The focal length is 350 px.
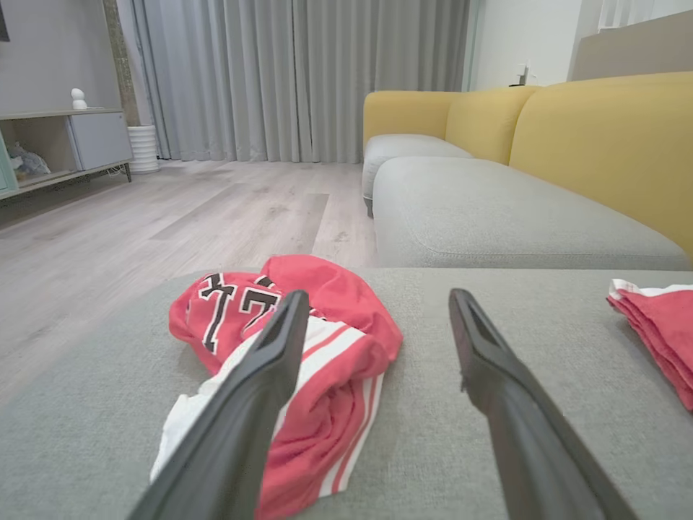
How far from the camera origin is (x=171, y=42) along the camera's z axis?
3.258 meters

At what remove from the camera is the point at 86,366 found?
1.001ft

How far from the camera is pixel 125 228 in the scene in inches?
68.44

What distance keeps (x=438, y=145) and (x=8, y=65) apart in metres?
2.478

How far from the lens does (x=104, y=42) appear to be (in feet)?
9.319

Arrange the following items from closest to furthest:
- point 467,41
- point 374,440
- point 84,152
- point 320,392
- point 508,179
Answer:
point 320,392, point 374,440, point 508,179, point 84,152, point 467,41

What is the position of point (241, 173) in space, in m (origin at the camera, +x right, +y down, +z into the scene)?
(-0.845, -0.699, 2.980)

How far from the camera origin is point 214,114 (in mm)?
3477

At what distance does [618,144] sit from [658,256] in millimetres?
435

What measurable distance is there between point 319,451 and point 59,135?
104.27 inches

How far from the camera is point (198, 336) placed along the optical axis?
9.94 inches

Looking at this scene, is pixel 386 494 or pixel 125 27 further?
pixel 125 27

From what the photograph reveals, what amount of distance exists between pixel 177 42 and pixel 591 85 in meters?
3.428

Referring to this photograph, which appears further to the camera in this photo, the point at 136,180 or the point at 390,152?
the point at 136,180

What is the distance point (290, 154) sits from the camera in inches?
141.63

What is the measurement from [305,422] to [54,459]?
0.167m

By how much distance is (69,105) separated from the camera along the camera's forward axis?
99.15 inches

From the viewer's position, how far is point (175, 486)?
6.9 cm

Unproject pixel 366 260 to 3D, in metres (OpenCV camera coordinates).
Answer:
(0.080, 0.003, 1.375)

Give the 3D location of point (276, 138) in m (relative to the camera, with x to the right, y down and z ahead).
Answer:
(-0.674, -1.179, 3.544)

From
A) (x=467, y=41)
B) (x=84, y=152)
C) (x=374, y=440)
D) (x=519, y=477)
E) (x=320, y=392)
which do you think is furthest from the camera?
(x=467, y=41)

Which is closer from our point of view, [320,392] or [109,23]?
[320,392]

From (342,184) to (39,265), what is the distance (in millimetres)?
1803
